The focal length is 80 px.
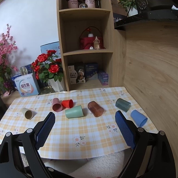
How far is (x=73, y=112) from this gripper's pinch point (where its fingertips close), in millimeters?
373

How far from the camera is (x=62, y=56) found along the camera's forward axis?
597 millimetres

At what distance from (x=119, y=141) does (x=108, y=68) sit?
0.687 m

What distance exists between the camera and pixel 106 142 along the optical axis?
350mm

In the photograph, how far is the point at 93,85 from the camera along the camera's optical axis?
903 mm

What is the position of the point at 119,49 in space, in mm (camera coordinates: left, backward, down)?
(-262, -633, -339)

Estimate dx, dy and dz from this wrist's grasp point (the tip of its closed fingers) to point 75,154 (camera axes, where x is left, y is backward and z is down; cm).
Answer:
(4.9, -17.0, 26.0)

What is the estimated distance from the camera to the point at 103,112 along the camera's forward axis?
54.1cm

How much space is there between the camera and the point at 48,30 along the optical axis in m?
0.738

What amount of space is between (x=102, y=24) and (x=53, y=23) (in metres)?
0.567

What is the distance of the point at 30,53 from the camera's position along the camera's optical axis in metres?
0.829

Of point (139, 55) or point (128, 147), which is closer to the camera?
point (128, 147)

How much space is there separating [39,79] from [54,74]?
379 mm

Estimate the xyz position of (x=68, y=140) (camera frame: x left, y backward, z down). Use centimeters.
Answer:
(10.5, -36.7, 26.3)

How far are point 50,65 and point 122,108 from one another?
60.7cm

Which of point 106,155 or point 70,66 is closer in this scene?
point 106,155

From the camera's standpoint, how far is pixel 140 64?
0.503 m

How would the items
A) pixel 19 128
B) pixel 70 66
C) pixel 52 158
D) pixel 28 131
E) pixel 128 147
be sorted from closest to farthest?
1. pixel 28 131
2. pixel 52 158
3. pixel 128 147
4. pixel 19 128
5. pixel 70 66

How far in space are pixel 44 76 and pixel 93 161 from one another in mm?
647

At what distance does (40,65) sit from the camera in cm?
55.5

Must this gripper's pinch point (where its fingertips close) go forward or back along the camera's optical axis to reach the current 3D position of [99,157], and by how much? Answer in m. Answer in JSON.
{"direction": "forward", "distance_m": 0.157}

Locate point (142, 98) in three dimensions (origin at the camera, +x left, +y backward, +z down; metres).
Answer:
(-0.392, -0.525, 0.066)

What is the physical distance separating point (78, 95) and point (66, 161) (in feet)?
1.730

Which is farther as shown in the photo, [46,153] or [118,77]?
[118,77]

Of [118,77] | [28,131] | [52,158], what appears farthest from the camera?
[118,77]

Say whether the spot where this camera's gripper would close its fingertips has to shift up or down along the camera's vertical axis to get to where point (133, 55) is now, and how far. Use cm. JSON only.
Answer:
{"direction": "up", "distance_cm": 30.3}

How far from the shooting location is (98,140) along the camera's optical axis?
14.35 inches
